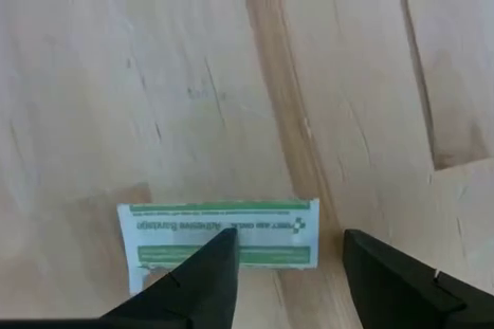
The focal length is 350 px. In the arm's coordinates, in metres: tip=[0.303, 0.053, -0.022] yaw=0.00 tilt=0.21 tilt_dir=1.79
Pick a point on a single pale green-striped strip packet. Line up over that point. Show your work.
Single pale green-striped strip packet: pixel (275, 238)
Going straight down, the gripper lands at: (300, 249)
Gap right in the picture ≈ -0.007 m
Gap up in the picture ≈ 0.007 m
Picture right, in the arm's axes = (cos(yaw), sin(yaw)) = (cos(0.00), sin(0.00)) = (1.000, 0.000)
Picture up, in the arm's axes = (-sin(yaw), cos(yaw)) = (0.000, 1.000)
Move = gap right × picture right + gap up × picture up = -0.007 × (1.000, 0.000) + 0.007 × (0.000, 1.000) = (-0.007, 0.007) m
Goal = tip + move = (0.303, 0.053) + (-0.007, 0.007) = (0.296, 0.060) m
Distance to move = √((-0.007)² + 0.007²) = 0.010 m
Lined up before the move (within 0.02 m)? 0.010 < 0.02, so yes
